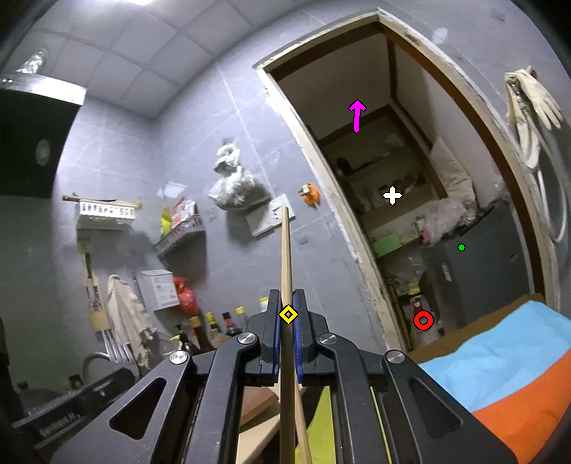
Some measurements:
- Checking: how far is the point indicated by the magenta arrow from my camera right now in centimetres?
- 172.1 cm
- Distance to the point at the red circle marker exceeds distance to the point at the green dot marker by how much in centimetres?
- 51.3 cm
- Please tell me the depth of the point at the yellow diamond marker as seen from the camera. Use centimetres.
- 10.3 cm
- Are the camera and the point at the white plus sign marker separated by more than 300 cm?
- Nope
